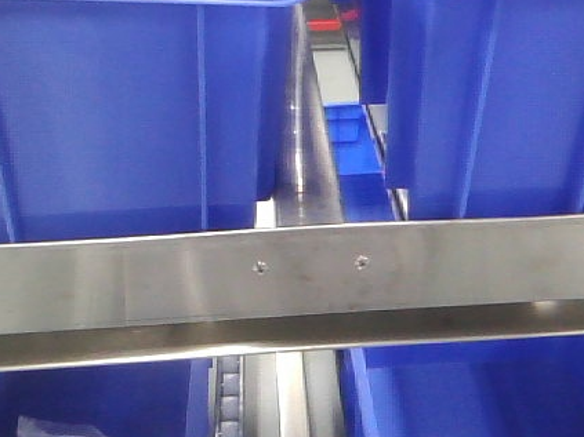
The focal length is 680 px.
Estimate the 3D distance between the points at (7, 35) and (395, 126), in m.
0.21
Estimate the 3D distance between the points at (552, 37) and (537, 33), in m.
0.009
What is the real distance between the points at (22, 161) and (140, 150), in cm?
6.0
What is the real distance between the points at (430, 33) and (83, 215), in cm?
20.7
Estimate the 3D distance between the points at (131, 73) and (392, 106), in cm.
14.4
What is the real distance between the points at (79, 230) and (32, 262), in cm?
2.9
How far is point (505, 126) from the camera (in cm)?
35.8
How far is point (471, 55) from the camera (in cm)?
33.0
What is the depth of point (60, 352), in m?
0.42
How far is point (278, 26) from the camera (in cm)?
35.0
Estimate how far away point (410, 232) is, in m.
0.37
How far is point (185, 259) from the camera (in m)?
0.37
